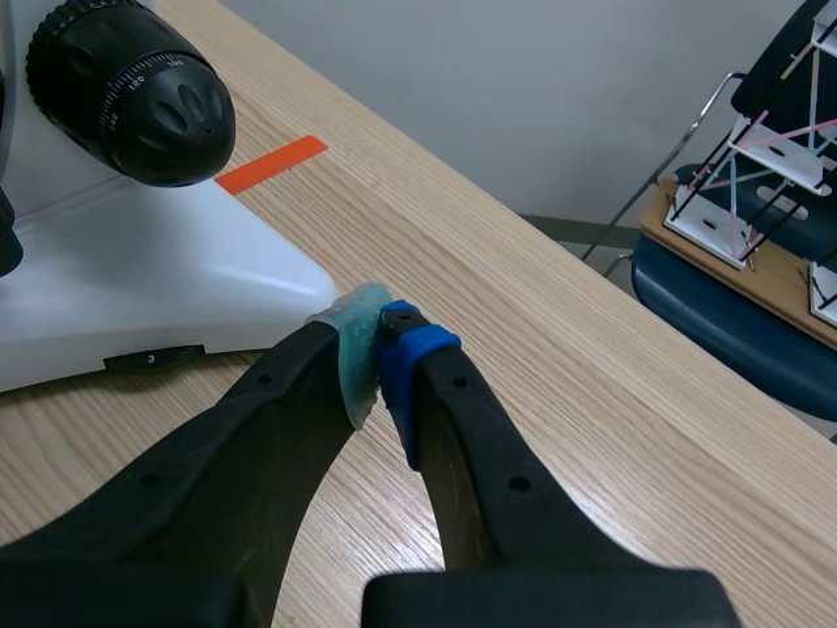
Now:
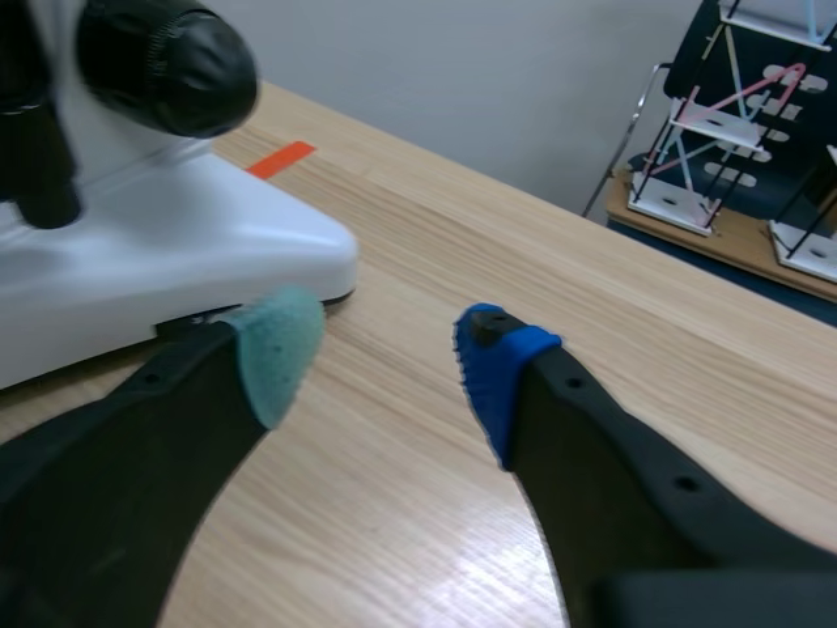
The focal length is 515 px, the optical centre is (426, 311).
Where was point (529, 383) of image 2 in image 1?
on the gripper
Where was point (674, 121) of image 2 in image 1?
[732, 143]
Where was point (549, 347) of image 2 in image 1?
on the gripper
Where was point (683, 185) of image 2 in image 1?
[728, 209]
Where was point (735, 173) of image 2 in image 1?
[791, 203]
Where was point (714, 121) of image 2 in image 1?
[777, 149]
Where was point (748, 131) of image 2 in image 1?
[811, 166]
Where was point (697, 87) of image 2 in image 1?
[766, 111]
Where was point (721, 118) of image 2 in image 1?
[785, 147]
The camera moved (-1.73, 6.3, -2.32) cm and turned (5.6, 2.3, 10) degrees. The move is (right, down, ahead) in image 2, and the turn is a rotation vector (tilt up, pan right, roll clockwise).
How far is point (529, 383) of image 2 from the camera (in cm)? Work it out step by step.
Match in image 1: it moves with the camera, so can't triangulate
Depth ≈ 8.3 cm
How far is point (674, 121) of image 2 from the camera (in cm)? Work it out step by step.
Match in image 1: (732, 143)
Lens distortion: small
With the camera's turn undone = (732, 143) rotated by (-5.6, -2.3, -10) degrees = (668, 154)
Disparity in y = 154 - 121 = 33 px
Pixels from centre = 154 - 311 = -157 px
Depth = (focal length * move down - pixels from centre * move ahead) / disparity = (515 * 6.3 - (-157) * (-2.32)) / 33 = (3244.5 - 364.24) / 33 = 2880.26 / 33 = 87.3 cm
